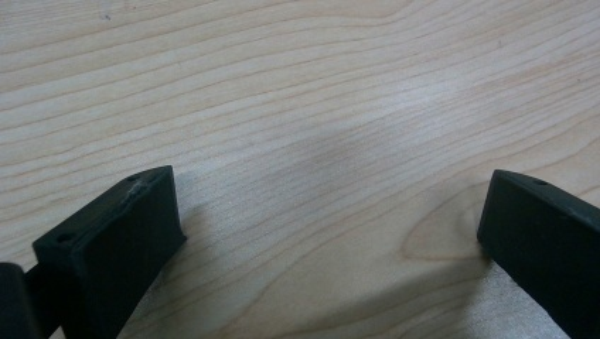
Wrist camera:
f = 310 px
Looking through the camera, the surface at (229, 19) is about 13.6 centimeters away.
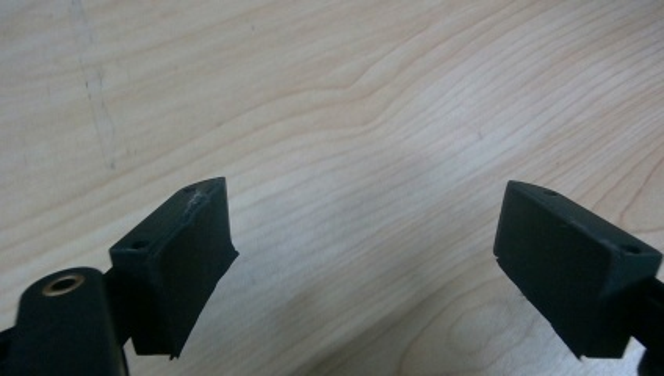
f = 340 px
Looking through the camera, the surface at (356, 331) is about 11.9 centimeters away.
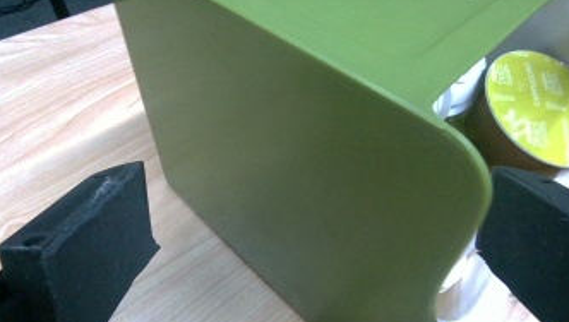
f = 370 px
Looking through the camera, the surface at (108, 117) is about 24.7 centimeters away.
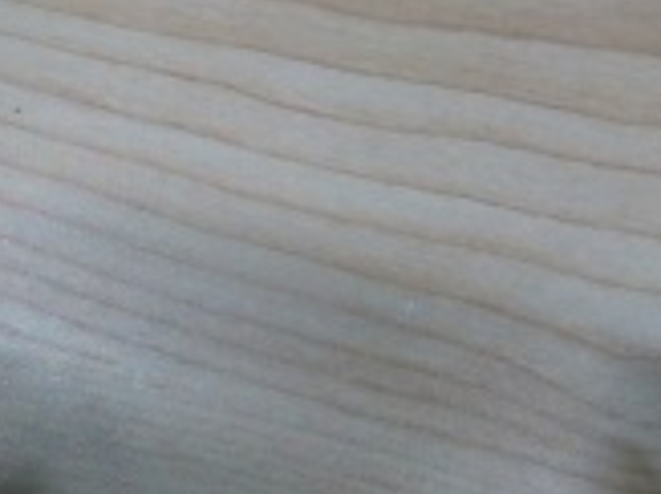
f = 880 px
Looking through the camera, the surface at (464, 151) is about 12.8 centimeters away.
